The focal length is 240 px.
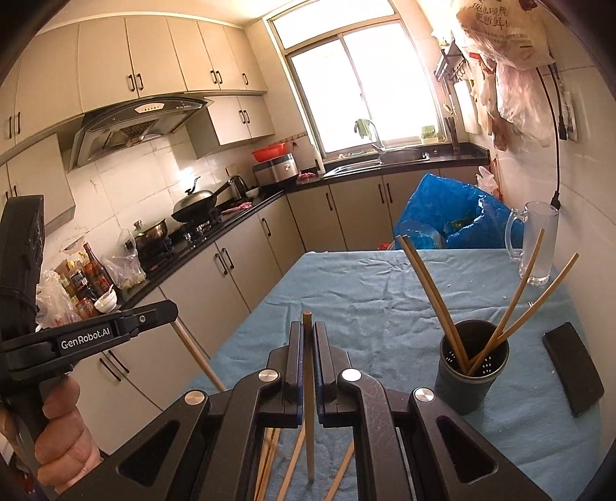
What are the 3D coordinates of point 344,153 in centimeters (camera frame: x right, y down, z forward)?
(37.5, -102.9, 195.6)

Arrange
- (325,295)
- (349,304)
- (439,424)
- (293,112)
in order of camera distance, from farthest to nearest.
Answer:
1. (293,112)
2. (325,295)
3. (349,304)
4. (439,424)

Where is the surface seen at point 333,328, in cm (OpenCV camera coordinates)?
(5.6, 11.3, 42.3)

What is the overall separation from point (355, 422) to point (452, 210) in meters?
0.83

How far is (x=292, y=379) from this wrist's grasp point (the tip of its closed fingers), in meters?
0.05

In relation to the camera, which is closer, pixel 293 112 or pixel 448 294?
pixel 448 294

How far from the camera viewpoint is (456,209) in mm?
679

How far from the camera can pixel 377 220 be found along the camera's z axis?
4.970ft

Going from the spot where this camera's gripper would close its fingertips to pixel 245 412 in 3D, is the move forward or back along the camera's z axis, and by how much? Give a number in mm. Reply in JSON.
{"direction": "back", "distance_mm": 69}

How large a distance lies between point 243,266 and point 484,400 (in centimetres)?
129.8

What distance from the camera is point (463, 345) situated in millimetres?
222

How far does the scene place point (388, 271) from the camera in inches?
20.51

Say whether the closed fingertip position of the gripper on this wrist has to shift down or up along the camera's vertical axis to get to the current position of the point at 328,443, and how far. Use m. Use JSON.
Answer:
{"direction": "down", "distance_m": 0.186}

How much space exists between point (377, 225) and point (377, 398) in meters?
1.57

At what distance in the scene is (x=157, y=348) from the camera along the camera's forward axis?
854 mm

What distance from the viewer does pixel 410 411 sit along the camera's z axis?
2.43 inches

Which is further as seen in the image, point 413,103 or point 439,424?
point 413,103

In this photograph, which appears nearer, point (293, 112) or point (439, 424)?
point (439, 424)

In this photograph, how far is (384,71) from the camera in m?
1.35

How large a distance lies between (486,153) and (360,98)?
1171mm

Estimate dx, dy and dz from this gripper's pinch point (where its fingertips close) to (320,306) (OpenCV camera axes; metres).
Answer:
(0.034, 0.047, 0.362)

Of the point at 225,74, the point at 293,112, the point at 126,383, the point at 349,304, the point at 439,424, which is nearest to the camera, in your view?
the point at 439,424

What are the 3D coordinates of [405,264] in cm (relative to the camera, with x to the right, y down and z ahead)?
(23.9, -0.6, 52.0)

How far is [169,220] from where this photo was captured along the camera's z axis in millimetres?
1448

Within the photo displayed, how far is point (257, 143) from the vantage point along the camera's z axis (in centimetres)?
213.2

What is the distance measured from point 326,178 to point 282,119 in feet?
3.02

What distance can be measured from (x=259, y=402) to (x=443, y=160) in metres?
1.48
